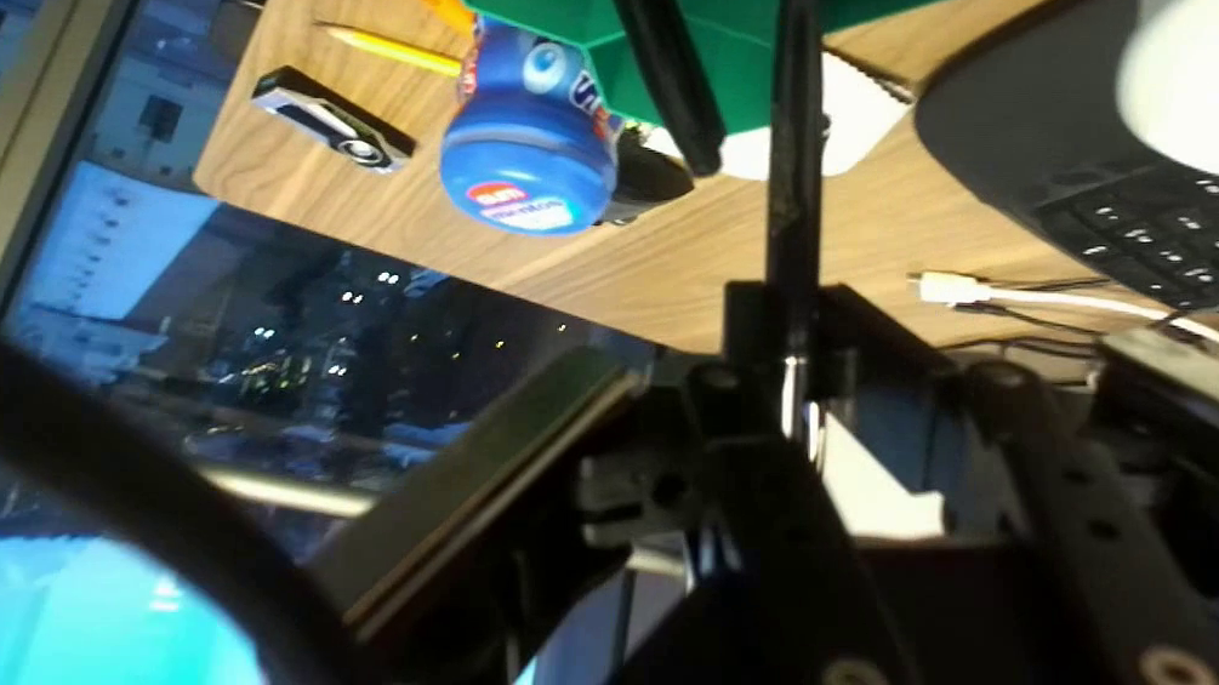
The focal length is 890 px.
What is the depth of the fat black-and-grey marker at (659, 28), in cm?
19.6
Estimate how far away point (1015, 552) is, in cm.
8.8
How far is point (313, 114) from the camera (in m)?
0.439
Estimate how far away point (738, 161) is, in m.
0.436
